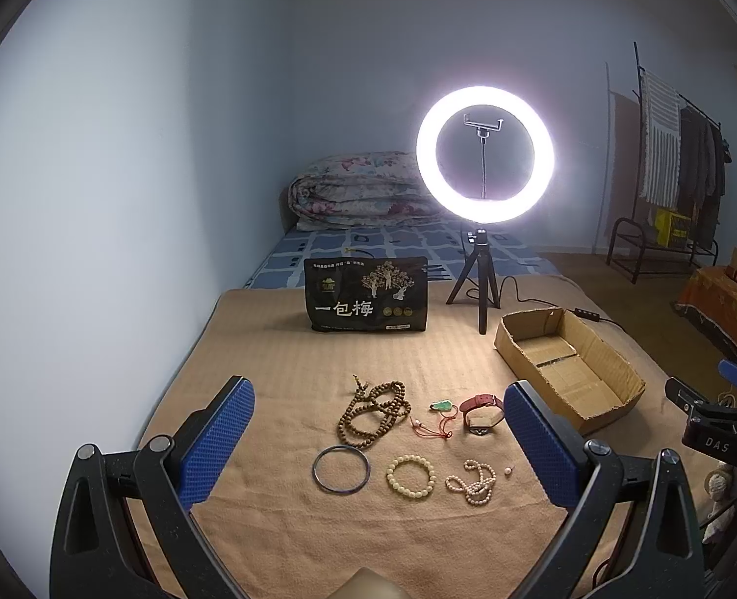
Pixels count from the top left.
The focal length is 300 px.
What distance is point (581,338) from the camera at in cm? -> Approximately 46 cm.
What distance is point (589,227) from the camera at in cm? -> Approximately 178 cm.
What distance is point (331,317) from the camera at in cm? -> Approximately 59 cm.
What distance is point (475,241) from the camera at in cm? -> Approximately 56 cm.
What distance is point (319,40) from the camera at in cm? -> Approximately 119 cm.
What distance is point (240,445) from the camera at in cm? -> Approximately 36 cm.
